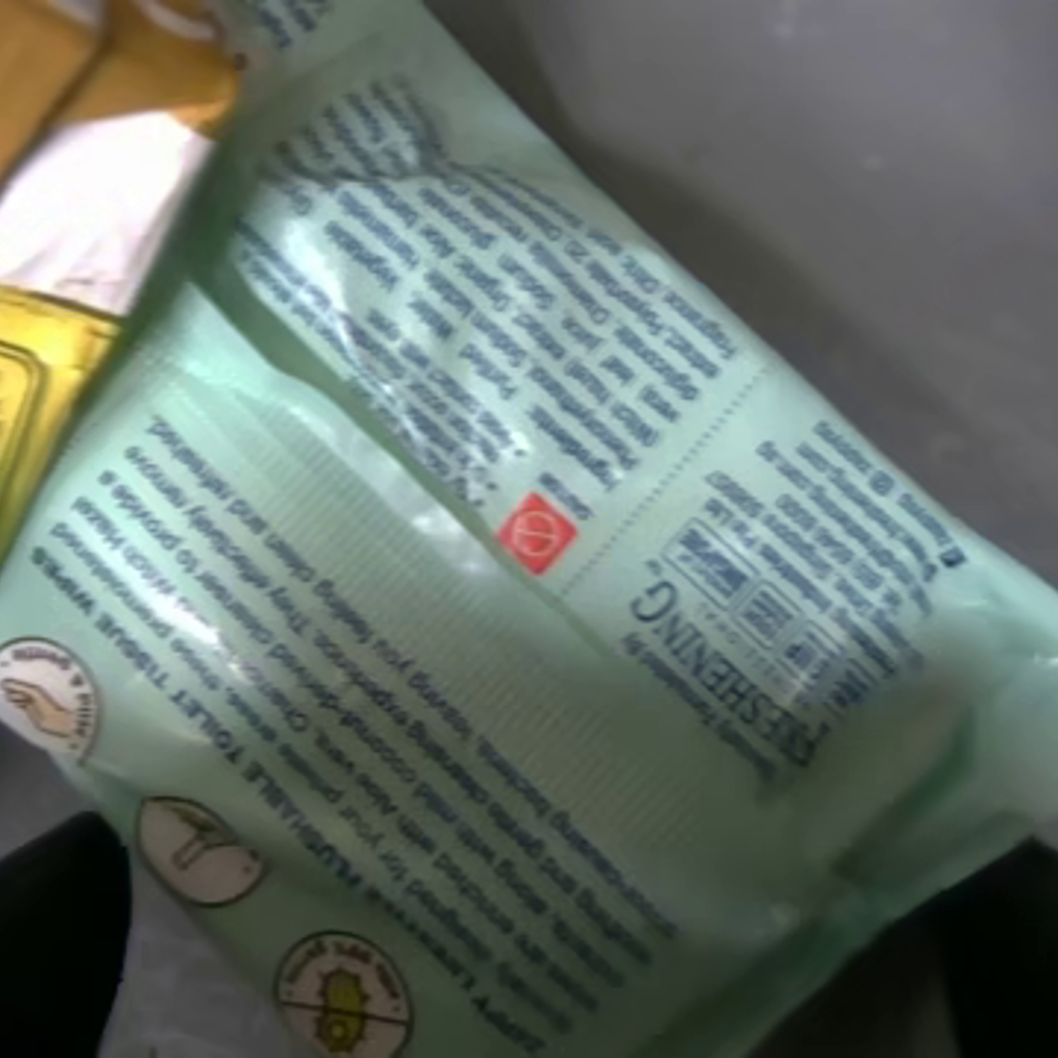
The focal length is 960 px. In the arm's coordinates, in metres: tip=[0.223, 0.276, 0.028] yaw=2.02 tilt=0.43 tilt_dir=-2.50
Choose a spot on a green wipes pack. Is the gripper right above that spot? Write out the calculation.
Green wipes pack: pixel (545, 645)
Spot straight below the gripper: (511, 871)
Gap right in the picture ≈ 0.003 m
Gap up in the picture ≈ 0.025 m
Picture right, in the arm's axes = (cos(yaw), sin(yaw)) = (cos(2.02), sin(2.02)) = (-0.434, 0.901)
Picture up, in the arm's axes = (-sin(yaw), cos(yaw)) = (-0.901, -0.434)
Move = gap right × picture right + gap up × picture up = 0.003 × (-0.434, 0.901) + 0.025 × (-0.901, -0.434) = (-0.024, -0.008) m
New position = tip + move = (0.223, 0.276) + (-0.024, -0.008) = (0.199, 0.268) m
Distance to move = √((-0.024)² + (-0.008)²) = 0.025 m
Lined up (within 0.02 m)? 0.025 ≥ 0.02, so no
